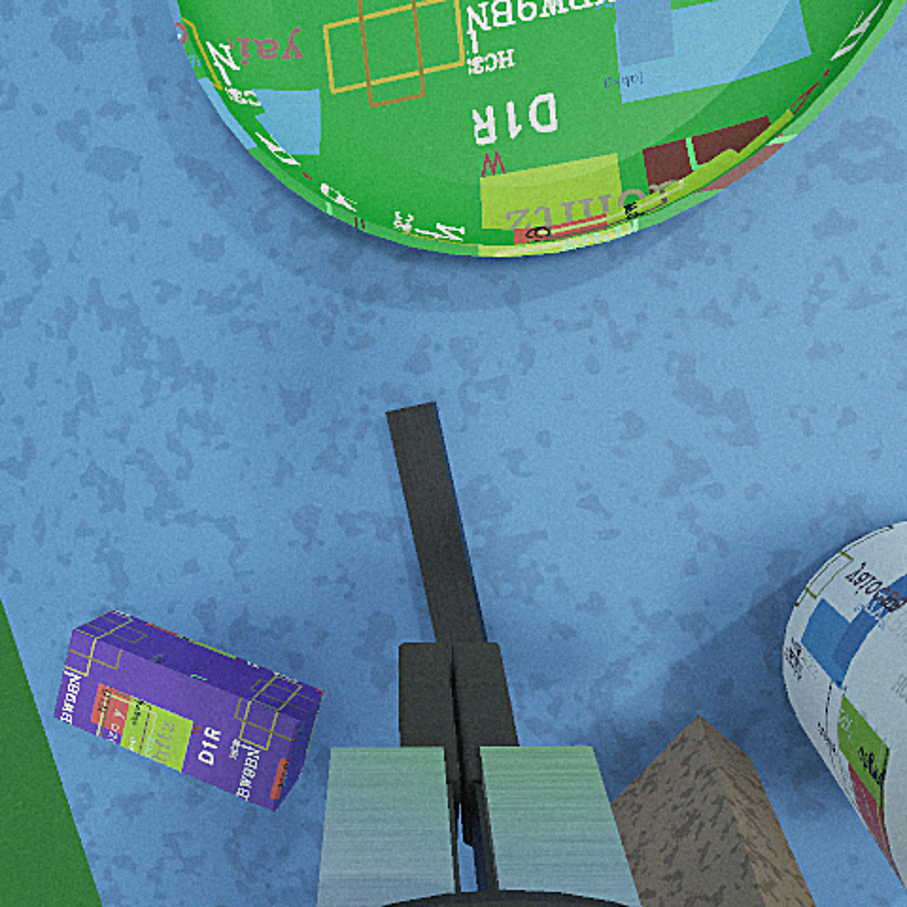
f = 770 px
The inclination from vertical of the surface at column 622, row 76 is 90 degrees.
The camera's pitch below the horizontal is 79 degrees.
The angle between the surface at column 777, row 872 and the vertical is 0 degrees.
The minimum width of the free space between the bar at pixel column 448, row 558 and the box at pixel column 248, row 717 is 3.9 cm.
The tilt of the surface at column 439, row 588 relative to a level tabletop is 0 degrees.
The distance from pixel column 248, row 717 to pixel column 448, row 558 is 7.2 cm.
